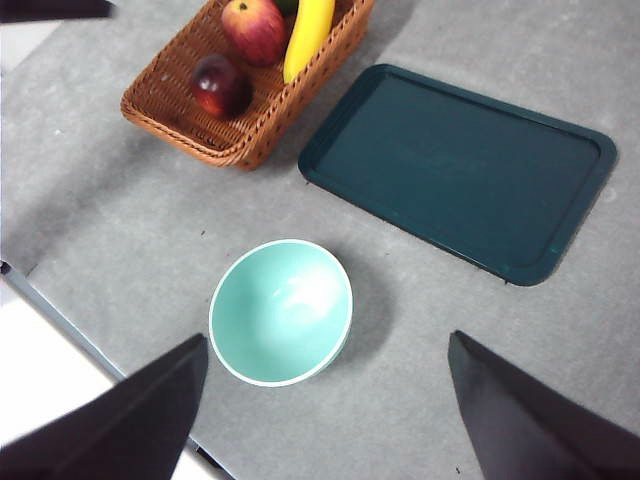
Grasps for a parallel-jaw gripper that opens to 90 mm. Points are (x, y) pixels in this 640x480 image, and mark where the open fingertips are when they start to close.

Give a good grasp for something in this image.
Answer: [[234, 386], [293, 315]]

